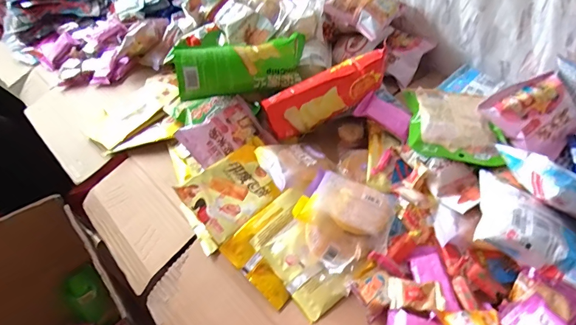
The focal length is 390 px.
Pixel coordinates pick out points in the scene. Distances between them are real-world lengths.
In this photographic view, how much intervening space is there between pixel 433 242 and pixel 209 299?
281 mm

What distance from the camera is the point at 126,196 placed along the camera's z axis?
620 millimetres

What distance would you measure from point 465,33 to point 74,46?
836mm

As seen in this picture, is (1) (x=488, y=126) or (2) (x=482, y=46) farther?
(2) (x=482, y=46)

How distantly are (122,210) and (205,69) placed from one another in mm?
253

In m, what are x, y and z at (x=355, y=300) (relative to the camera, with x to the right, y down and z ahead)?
(0.074, 0.152, 0.431)

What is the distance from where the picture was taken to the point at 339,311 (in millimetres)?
431

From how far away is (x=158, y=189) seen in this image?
23.96 inches

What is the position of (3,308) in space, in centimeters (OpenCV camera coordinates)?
(-55.1, 28.2, 75.7)

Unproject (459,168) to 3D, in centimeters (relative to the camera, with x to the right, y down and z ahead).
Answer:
(22.4, 0.8, 51.2)

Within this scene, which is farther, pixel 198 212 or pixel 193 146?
pixel 193 146

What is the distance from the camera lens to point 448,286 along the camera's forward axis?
423 millimetres

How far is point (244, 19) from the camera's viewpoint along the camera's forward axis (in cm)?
65.6

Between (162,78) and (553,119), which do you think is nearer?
(553,119)

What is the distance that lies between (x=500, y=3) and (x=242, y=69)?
0.401 m

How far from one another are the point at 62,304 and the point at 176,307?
508 millimetres

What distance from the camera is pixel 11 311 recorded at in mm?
769

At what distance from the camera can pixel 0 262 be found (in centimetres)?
71.1

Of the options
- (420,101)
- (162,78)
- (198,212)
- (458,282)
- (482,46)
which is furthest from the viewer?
(162,78)

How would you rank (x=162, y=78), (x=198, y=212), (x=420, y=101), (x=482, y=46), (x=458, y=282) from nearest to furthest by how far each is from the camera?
(x=458, y=282), (x=198, y=212), (x=420, y=101), (x=482, y=46), (x=162, y=78)

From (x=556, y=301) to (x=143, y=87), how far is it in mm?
783

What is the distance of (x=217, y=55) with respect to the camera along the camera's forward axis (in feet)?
1.920

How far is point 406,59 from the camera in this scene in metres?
0.713
